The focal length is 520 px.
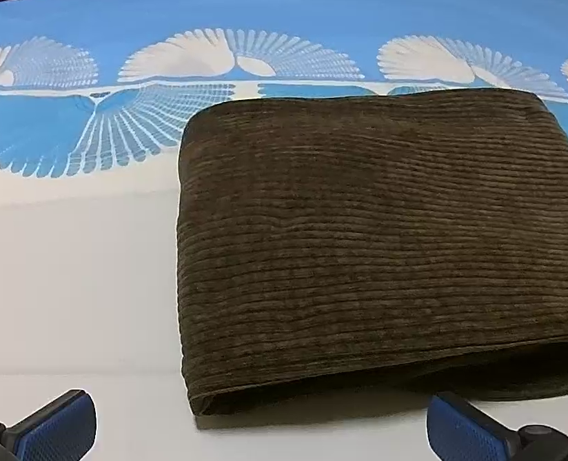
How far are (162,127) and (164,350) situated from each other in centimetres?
24.5

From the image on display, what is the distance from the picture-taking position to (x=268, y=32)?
25.45 inches

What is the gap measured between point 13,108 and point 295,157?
1.127ft

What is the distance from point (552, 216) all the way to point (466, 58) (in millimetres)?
388

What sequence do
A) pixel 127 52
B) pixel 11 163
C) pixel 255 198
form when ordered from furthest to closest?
1. pixel 127 52
2. pixel 11 163
3. pixel 255 198

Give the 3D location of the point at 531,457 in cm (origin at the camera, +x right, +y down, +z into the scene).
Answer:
(4.7, 4.1, 8.1)

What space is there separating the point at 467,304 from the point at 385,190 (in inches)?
3.71

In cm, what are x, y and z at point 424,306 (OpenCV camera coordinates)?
(7.1, 3.7, 25.0)

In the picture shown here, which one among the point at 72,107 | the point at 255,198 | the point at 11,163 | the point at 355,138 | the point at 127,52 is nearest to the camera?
the point at 255,198

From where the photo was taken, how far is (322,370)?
228 millimetres

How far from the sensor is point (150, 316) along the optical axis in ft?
0.993

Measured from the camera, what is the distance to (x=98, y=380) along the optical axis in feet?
0.877

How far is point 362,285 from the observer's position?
25.7 centimetres

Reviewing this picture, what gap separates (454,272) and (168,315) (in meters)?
0.170

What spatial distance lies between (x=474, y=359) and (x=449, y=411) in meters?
0.140

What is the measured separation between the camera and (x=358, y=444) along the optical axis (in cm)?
25.1

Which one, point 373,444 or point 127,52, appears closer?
point 373,444

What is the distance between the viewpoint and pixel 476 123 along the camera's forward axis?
389mm

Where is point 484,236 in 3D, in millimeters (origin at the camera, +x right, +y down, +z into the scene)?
(123, 2, 299)

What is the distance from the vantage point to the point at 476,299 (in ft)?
0.839

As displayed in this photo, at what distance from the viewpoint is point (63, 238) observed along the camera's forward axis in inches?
13.68

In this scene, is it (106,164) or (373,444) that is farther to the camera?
(106,164)
